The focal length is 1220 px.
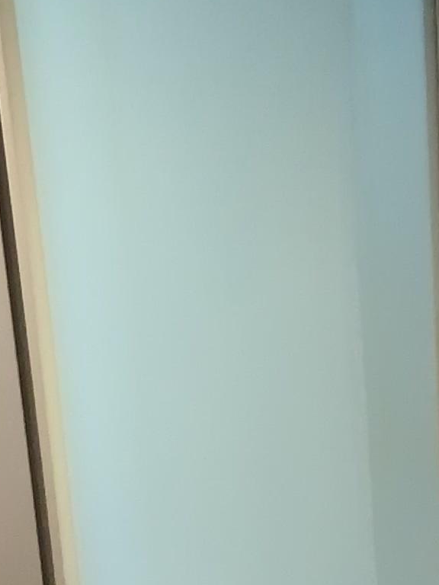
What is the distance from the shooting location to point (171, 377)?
40.6 inches

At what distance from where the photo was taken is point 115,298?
995mm

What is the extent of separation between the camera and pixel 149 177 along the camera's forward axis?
1.01 metres

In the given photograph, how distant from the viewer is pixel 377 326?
1172 mm

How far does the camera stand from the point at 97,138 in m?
0.98

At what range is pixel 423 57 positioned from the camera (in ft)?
3.91

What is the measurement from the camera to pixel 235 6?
41.5 inches

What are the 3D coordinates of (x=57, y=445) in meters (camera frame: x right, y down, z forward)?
(-0.13, 0.12, 0.96)

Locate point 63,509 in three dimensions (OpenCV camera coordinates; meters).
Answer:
(-0.12, 0.17, 0.97)

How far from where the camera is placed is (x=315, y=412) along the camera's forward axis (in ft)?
3.70

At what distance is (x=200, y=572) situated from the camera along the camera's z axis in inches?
41.6
